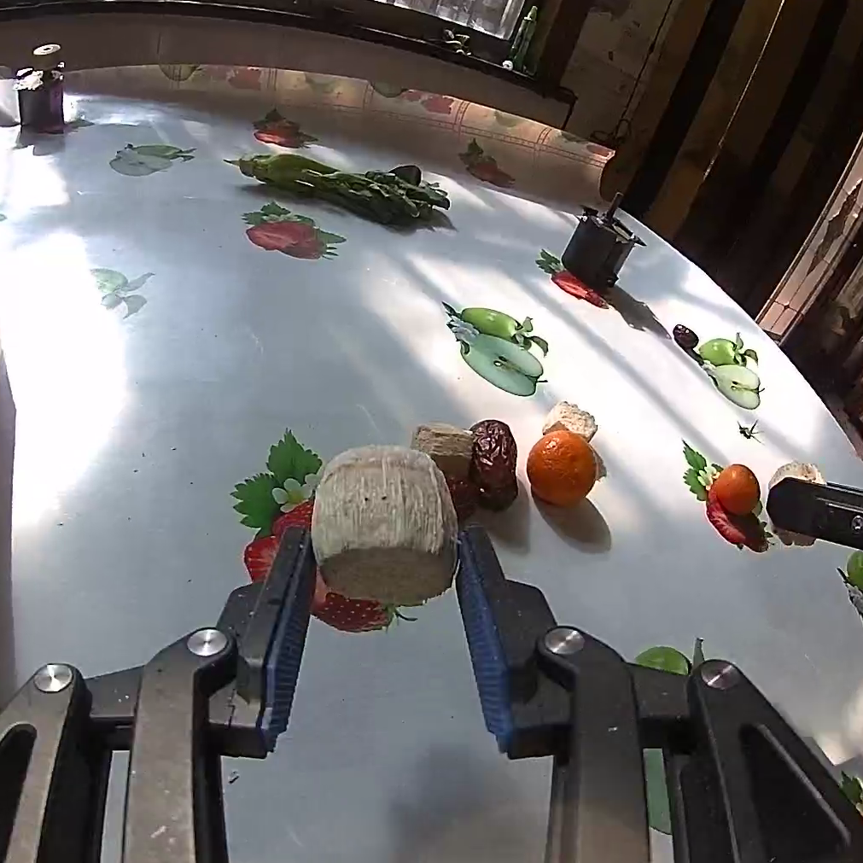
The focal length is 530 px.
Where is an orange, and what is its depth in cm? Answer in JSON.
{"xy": [561, 466], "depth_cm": 23.6}
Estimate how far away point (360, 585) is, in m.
0.114
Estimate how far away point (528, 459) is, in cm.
25.0
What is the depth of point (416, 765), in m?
0.146
